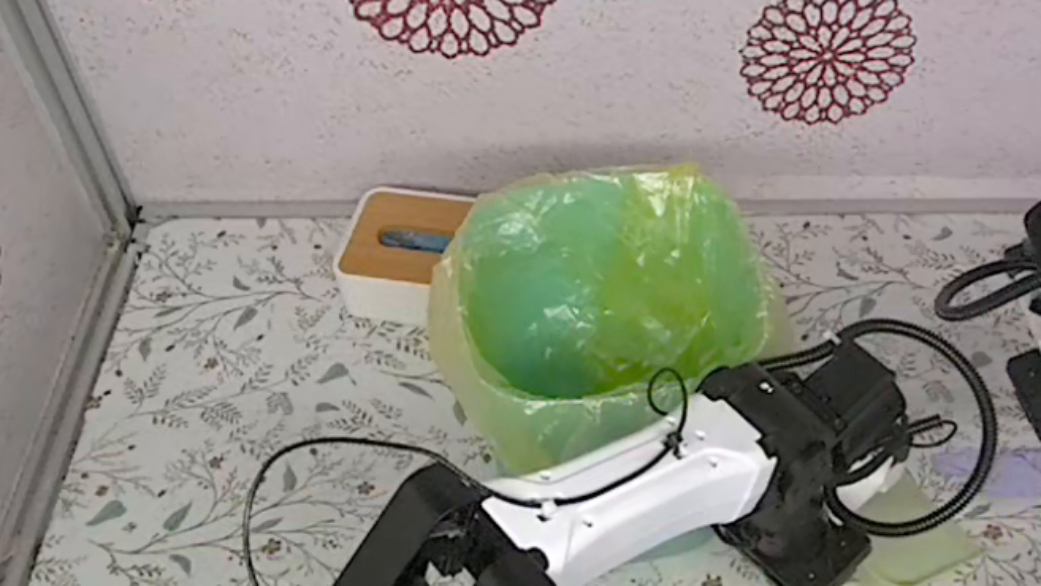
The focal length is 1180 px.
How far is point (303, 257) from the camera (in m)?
1.200
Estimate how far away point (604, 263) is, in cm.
91.4
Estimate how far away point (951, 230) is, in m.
1.223
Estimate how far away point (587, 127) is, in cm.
120.6
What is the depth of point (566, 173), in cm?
89.2
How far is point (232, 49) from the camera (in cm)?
111.8
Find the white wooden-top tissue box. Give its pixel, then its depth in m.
(390, 244), 1.133 m
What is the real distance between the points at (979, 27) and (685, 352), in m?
0.441
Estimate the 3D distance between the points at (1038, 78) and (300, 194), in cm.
76.8
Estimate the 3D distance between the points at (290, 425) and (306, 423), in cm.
1.6
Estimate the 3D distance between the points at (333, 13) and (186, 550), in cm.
49.9
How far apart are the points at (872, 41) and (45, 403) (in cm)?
87.4
